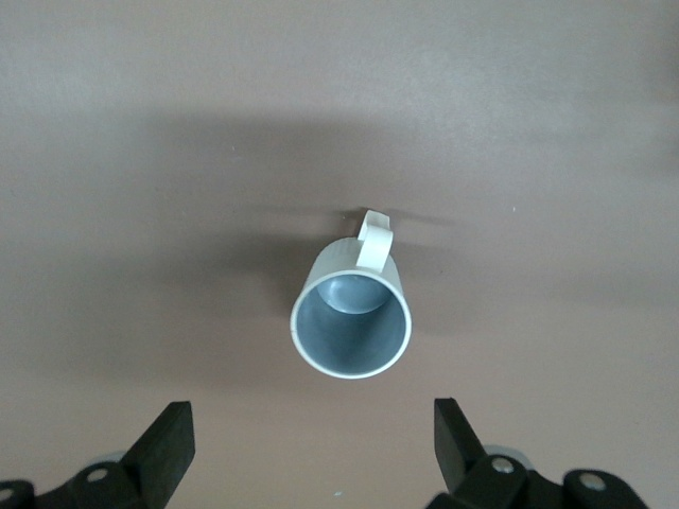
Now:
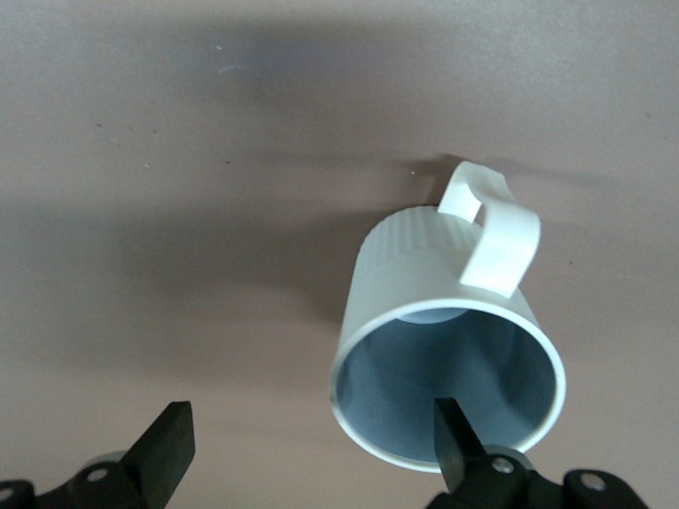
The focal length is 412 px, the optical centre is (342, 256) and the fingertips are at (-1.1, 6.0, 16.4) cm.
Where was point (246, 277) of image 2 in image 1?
[240, 286]
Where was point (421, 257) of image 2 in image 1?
[342, 258]
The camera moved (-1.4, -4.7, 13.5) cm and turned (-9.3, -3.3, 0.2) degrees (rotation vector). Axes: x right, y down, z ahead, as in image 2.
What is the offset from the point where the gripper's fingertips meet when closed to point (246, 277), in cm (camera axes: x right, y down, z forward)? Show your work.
Match in image 1: (240, 286)
Lens distortion: small
With the camera's turn undone = (240, 286) rotated by (9.3, 3.3, -0.2) degrees = (265, 219)
Parallax in y = 219 - 277 = -58 px
Pixels from centre = 219 - 256 = -37 px
Depth = (focal length · move down - pixels from centre · move ahead) / parallax = (412 · (-4.7) - (-37) · 13.5) / (-58) = (-1936.4 - (-499.5)) / (-58) = -1436.9 / (-58) = 24.8 cm
Right of the camera = (x - centre x) · depth / focal length = (246 - 342) · 24.8 / 412 = -5.8 cm
Down from the camera = (y - centre y) · depth / focal length = (277 - 256) · 24.8 / 412 = 1.3 cm
From the fingertips = (right, down, depth) - fingertips = (-5.8, 1.3, 24.8) - (-1.1, 6.0, 16.4) = (-4.7, -4.7, 8.4) cm
Would the fingertips close on that exact spot? no
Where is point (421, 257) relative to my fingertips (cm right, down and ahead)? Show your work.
Match in image 1: (342, 258)
Lens distortion: small
With the camera's turn undone = (342, 258) rotated by (9.3, 3.3, -0.2) degrees = (366, 190)
Parallax in y = 190 - 257 = -67 px
Pixels from centre = 190 - 256 = -66 px
Depth = (focal length · move down - pixels from centre · move ahead) / parallax = (412 · (-4.7) - (-66) · 13.5) / (-67) = (-1936.4 - (-891)) / (-67) = -1045.4 / (-67) = 15.6 cm
Right of the camera = (x - centre x) · depth / focal length = (421 - 342) · 15.6 / 412 = 3.0 cm
Down from the camera = (y - centre y) · depth / focal length = (257 - 256) · 15.6 / 412 = 0.0 cm
From the fingertips = (right, down, depth) - fingertips = (3.0, 0.0, 15.6) - (-1.1, 6.0, 16.4) = (4.1, -6.0, -0.8) cm
Would the fingertips close on that exact spot? no
